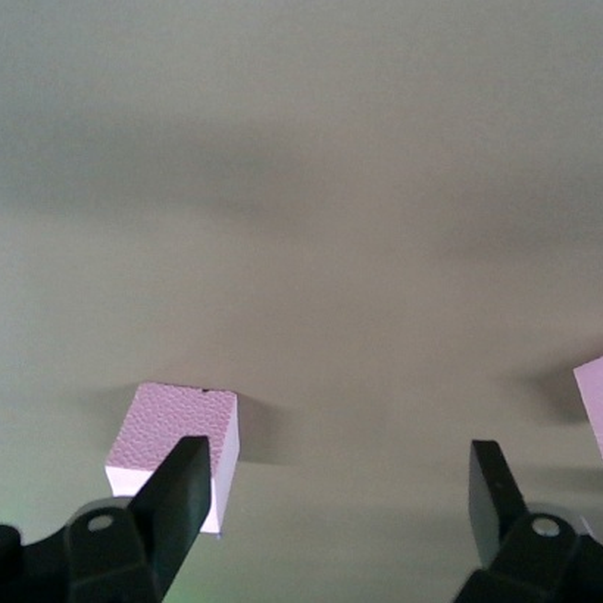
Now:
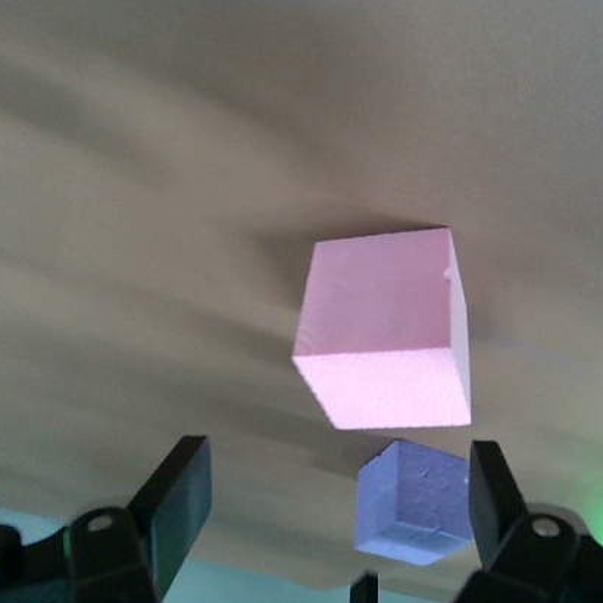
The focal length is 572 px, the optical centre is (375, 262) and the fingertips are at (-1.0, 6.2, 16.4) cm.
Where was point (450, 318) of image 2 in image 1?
out of view
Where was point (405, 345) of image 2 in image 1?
out of view
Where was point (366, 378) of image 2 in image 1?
out of view
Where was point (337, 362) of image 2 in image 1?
out of view
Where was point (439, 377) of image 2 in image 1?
out of view
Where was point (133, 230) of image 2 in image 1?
[439, 402]
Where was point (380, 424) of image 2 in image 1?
out of view
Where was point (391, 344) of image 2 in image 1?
out of view
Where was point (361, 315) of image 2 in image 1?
out of view
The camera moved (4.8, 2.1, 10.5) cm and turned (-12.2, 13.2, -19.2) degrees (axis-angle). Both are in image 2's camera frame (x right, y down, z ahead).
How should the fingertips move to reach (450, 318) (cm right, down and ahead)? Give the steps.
Same point in image 1: out of view, so can't triangulate
Depth by eye ≈ 20.9 cm
Right of the camera = (x - centre x) · depth / focal length = (450 - 375) · 20.9 / 572 = 2.7 cm
Down from the camera = (y - centre y) · depth / focal length = (318 - 262) · 20.9 / 572 = 2.0 cm
Offset = (right, down, depth) - fingertips = (2.7, 2.0, 20.9) - (-1.0, 6.2, 16.4) = (3.7, -4.2, 4.5) cm
Between the fingers? no
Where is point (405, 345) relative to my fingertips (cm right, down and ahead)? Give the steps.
Same point in image 1: out of view, so can't triangulate
Depth by eye ≈ 20.5 cm
Right of the camera = (x - centre x) · depth / focal length = (405 - 375) · 20.5 / 572 = 1.1 cm
Down from the camera = (y - centre y) · depth / focal length = (345 - 262) · 20.5 / 572 = 3.0 cm
Offset = (right, down, depth) - fingertips = (1.1, 3.0, 20.5) - (-1.0, 6.2, 16.4) = (2.1, -3.2, 4.1) cm
Between the fingers? no
